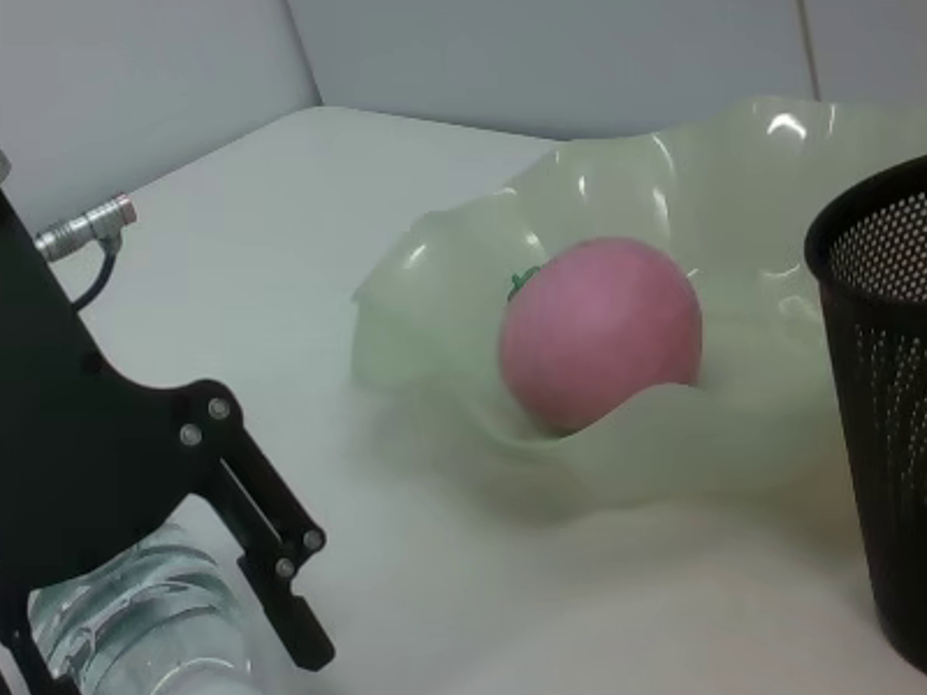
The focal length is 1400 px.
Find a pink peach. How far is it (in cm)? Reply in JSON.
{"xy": [599, 332], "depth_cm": 43.8}
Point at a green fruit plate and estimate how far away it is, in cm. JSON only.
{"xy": [448, 283], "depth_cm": 52.2}
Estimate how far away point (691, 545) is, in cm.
40.5
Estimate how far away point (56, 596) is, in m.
0.38
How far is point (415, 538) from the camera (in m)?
0.45
